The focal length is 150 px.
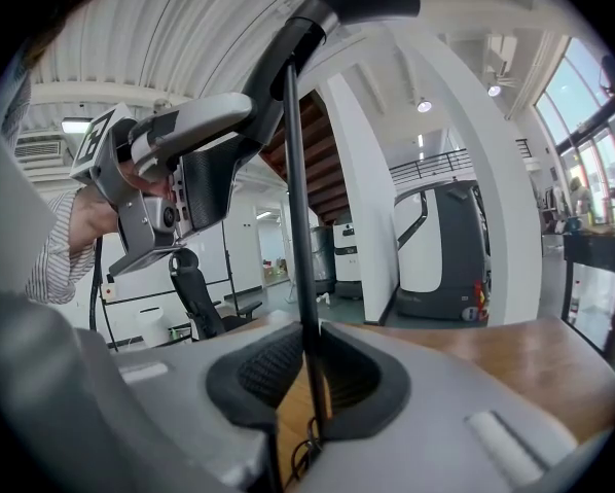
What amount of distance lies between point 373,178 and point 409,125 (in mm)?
5782

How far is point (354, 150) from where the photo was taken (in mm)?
1133

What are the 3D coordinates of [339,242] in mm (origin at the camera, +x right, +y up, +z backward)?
(399, 51, -1883)

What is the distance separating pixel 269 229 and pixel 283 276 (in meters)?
1.344

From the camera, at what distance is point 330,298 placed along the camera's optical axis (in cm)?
199.6

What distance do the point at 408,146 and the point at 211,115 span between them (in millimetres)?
7743

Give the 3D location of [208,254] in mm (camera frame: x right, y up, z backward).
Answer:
(-1953, -162, -2777)

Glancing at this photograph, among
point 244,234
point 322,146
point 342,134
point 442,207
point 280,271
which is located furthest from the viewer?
point 280,271

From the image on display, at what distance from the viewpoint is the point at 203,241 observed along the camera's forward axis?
2730mm

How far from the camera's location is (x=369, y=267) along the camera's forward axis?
105.2cm

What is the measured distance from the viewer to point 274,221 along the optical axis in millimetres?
4273

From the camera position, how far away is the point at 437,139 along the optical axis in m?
4.569

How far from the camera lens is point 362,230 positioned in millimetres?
1058

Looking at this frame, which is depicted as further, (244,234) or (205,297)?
(244,234)

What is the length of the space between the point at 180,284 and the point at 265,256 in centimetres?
300.1

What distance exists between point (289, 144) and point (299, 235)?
0.213ft

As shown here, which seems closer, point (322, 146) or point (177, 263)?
point (177, 263)

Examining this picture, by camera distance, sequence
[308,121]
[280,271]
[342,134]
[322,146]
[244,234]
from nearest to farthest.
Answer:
1. [342,134]
2. [308,121]
3. [322,146]
4. [244,234]
5. [280,271]

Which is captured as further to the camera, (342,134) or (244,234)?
(244,234)

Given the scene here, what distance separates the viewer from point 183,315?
2153mm

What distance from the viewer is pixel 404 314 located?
3.664ft

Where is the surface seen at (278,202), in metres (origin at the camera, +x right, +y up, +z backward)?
(-0.810, 1.216, -4.149)

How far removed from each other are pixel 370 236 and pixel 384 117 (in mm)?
6128
